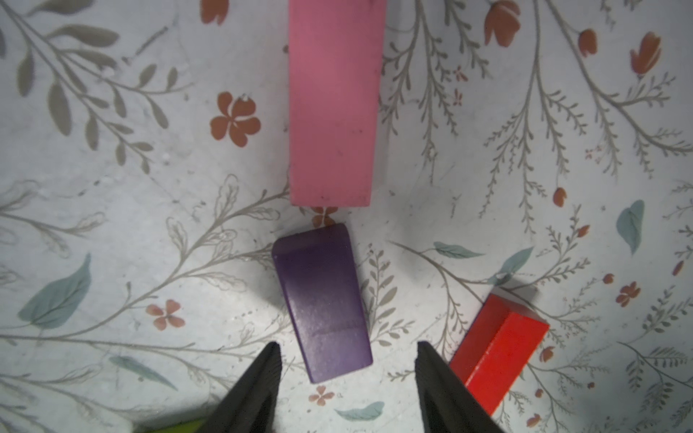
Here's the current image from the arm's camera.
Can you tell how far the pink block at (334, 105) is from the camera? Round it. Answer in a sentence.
I'd say 3 inches.
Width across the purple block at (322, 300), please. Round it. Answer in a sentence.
It measures about 1 inch.
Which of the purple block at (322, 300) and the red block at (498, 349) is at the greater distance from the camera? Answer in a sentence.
The more distant is the red block.
